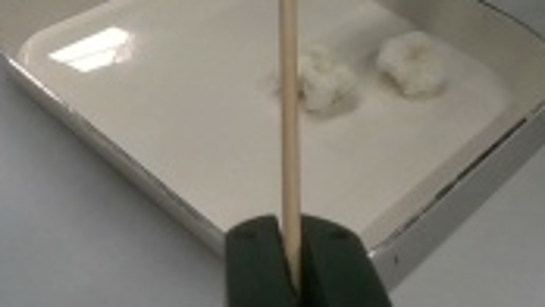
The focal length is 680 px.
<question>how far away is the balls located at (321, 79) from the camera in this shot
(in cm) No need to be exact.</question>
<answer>22 cm.</answer>
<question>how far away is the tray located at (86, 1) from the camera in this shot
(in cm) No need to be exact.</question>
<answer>25 cm.</answer>
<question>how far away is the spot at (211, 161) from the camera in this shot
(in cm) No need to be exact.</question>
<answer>20 cm.</answer>
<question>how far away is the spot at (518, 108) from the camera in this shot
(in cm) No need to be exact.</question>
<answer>24 cm.</answer>
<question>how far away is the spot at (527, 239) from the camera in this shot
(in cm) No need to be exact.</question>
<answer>20 cm.</answer>
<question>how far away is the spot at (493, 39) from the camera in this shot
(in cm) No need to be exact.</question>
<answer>26 cm.</answer>
